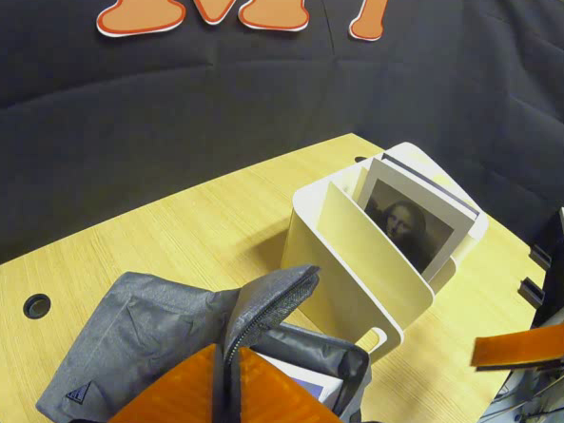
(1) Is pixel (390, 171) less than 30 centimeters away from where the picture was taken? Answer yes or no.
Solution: no
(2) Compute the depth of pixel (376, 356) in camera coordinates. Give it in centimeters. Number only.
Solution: 35.8
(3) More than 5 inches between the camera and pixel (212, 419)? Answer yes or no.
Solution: no
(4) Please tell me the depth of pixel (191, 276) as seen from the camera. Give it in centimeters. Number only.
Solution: 48.9
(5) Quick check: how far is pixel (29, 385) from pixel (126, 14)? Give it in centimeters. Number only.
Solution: 61.5
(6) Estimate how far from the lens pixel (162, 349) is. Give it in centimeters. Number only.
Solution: 34.1
